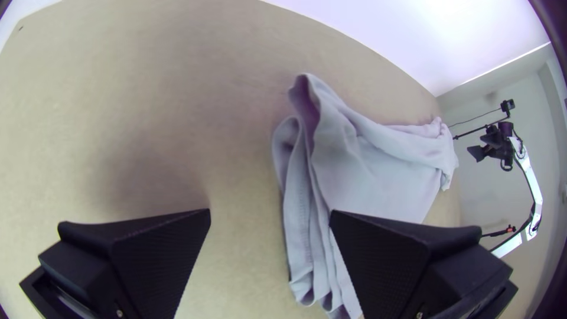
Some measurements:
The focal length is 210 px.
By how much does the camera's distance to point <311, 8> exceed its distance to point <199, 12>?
About 85 millimeters
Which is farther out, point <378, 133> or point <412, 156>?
Point <412, 156>
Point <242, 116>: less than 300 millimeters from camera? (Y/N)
Y
